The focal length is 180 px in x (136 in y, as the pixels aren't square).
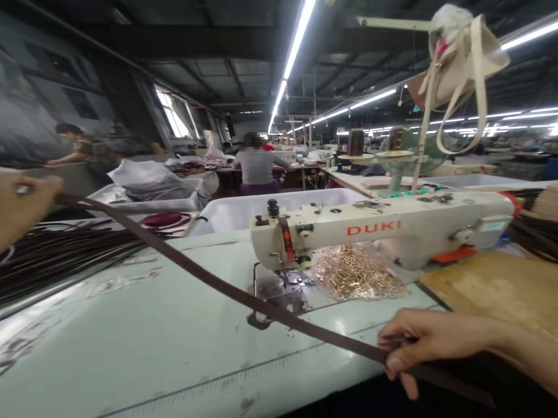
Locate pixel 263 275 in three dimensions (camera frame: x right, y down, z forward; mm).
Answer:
(-32, 206, 436)

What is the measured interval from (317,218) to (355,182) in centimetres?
125.6

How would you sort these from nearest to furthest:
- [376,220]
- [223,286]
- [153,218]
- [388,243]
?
[223,286], [376,220], [388,243], [153,218]

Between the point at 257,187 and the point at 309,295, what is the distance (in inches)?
67.57

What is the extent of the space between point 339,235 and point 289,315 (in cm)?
16.0

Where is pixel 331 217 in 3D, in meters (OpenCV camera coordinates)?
(0.087, 0.019, 0.286)

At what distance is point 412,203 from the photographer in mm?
306

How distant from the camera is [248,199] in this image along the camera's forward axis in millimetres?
1316

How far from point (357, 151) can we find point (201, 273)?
601 millimetres

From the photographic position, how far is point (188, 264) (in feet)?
0.846

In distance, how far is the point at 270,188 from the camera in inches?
79.16

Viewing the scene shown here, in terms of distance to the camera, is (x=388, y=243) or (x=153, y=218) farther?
(x=153, y=218)

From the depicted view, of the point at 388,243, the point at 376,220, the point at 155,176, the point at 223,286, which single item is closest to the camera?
the point at 223,286

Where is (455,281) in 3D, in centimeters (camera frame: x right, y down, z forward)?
(35.9, 19.9, 30.3)

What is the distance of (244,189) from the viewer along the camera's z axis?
6.478 feet

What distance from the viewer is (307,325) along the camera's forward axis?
22.0 cm

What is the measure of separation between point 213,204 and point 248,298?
104.2 cm

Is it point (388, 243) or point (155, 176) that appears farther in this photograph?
point (155, 176)

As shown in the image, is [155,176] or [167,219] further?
[155,176]

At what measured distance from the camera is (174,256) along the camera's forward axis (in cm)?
26.6

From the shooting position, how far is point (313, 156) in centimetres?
332.0

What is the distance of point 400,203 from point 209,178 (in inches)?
78.93

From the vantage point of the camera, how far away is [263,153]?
163.0 cm
